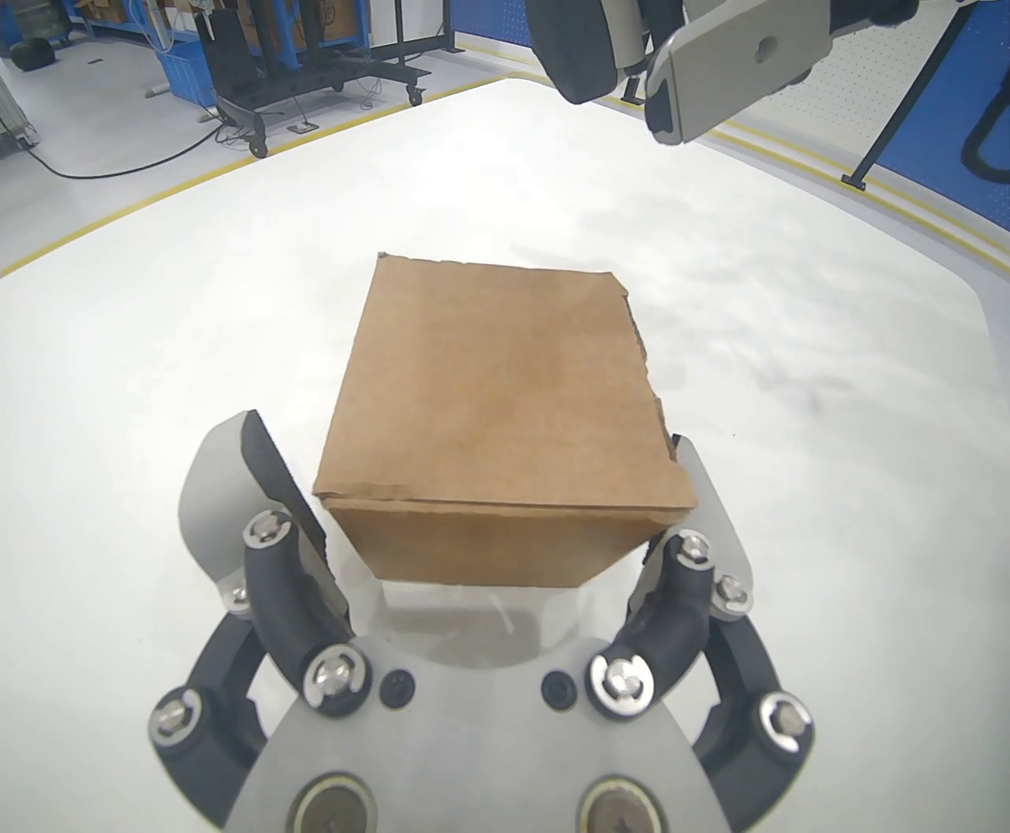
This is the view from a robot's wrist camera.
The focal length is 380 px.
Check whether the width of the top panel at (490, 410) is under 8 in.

Yep.

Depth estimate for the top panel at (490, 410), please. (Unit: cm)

The camera is 9.2 cm from the top panel at (490, 410).

